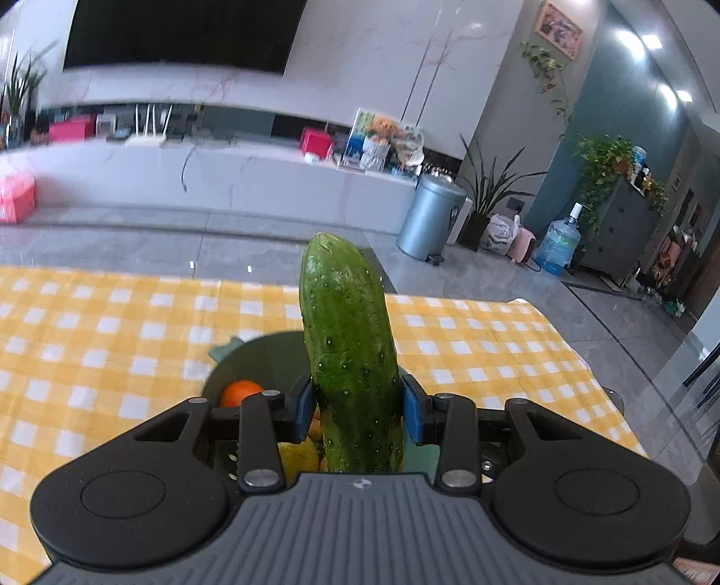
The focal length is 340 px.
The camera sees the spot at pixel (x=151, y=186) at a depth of 50.3 inches.
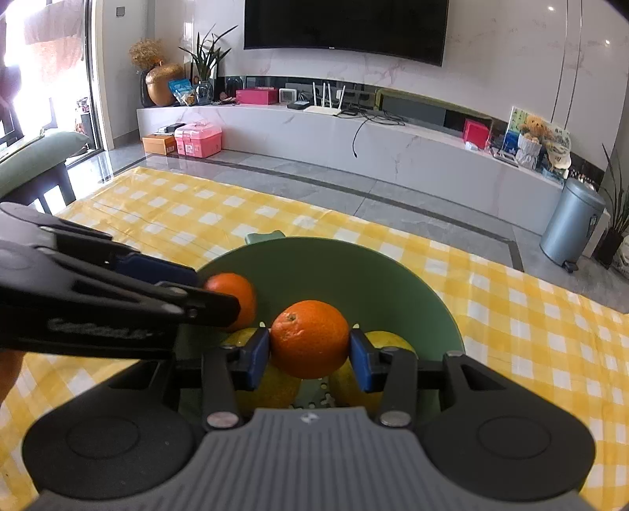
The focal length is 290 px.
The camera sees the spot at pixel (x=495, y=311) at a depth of 11.6 inches.
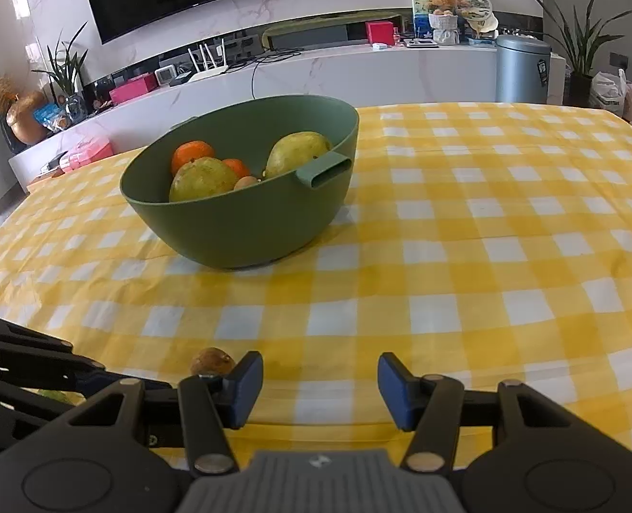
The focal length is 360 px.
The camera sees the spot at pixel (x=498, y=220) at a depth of 10.4 inches.
